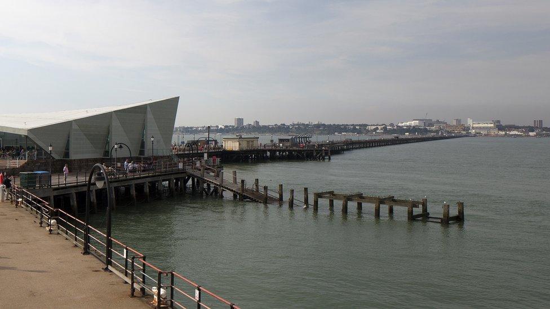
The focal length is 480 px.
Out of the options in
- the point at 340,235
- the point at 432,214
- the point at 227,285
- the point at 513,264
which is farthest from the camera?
the point at 432,214

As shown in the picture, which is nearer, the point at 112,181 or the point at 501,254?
the point at 501,254

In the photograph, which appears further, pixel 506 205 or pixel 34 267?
pixel 506 205

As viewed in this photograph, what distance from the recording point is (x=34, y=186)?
30.9m

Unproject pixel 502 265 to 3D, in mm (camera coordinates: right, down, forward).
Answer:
(11022, 5381, 23469)

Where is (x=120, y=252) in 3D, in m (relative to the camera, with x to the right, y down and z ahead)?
(-7.44, 4.76, 23.36)

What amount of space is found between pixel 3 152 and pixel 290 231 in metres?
28.9

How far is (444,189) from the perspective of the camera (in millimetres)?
52938

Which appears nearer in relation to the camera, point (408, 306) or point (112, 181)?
point (408, 306)

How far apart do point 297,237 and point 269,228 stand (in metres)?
3.00

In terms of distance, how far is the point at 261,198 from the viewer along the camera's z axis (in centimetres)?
4069

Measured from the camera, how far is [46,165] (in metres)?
41.3

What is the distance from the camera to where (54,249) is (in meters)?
17.5

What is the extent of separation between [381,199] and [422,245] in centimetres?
731

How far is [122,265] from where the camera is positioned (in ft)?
65.7

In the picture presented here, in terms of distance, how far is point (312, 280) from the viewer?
67.8 ft

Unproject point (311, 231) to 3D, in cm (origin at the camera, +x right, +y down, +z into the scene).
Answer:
(230, 485, 3064)

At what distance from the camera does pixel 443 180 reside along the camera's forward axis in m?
62.8

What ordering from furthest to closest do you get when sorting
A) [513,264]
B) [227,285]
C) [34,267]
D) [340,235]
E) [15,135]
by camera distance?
[15,135], [340,235], [513,264], [227,285], [34,267]

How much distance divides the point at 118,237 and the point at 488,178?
54109 mm

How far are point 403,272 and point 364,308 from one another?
4.76 meters

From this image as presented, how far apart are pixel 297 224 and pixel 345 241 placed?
17.5 feet

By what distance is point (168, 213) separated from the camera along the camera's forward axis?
36.7m
